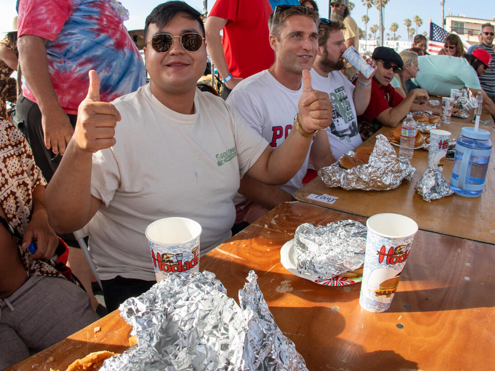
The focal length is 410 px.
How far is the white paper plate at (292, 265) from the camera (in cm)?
119.9
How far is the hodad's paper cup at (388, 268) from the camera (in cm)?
102.7
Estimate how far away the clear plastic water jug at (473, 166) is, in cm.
184.3
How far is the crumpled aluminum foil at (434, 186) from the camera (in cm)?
182.1
